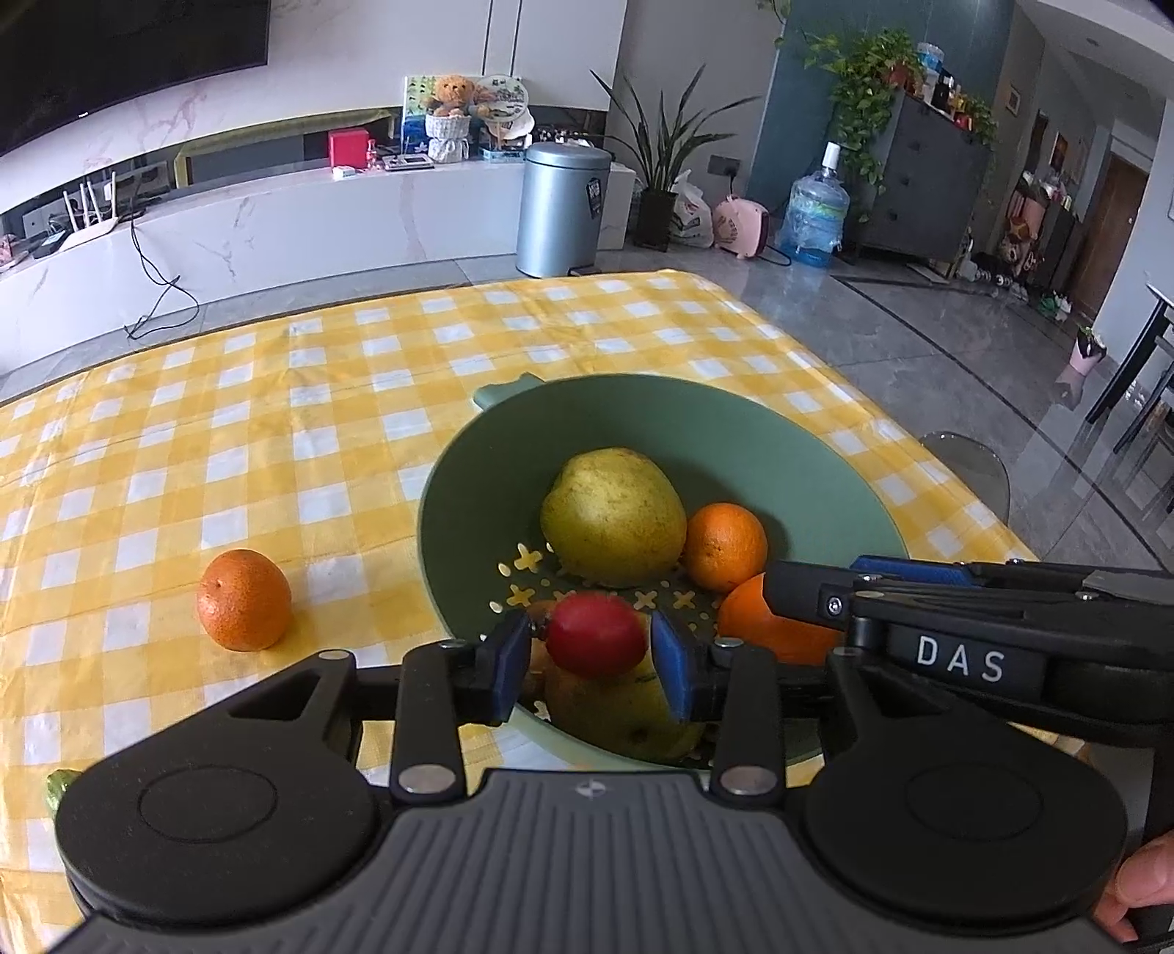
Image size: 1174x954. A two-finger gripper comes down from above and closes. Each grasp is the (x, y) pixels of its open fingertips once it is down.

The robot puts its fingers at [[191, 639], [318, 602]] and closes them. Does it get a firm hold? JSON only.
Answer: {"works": true}

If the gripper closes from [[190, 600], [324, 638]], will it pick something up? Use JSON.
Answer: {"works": true}

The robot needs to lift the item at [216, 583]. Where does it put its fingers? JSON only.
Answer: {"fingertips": [[197, 653], [309, 581]]}

